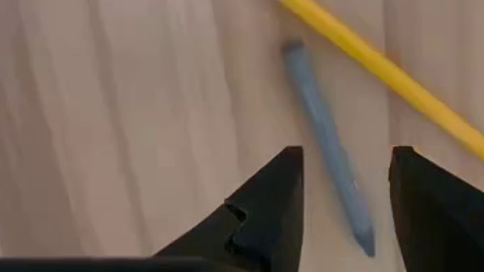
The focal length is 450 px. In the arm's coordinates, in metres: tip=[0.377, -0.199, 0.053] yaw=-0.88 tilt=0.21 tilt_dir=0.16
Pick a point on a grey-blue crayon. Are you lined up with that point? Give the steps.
Grey-blue crayon: at (299, 64)
Going straight down, the gripper lands at: (323, 113)
Offset right in the image ~ -0.009 m
Offset up in the image ~ 0.018 m
Image right, in the arm's axes = (cos(yaw), sin(yaw)) = (cos(-0.88), sin(-0.88)) = (0.637, -0.771)
Image up, in the arm's axes = (-sin(yaw), cos(yaw)) = (0.771, 0.637)
Move = offset right * image right + offset up * image up = -0.009 * (0.637, -0.771) + 0.018 * (0.771, 0.637) = (0.008, 0.018) m
Goal = tip + move = (0.377, -0.199) + (0.008, 0.018) = (0.385, -0.181) m
Distance to move = sqrt(0.008**2 + 0.018**2) = 0.01970 m
Lined up (within 0.02 m)? 0.01970 < 0.02, so yes
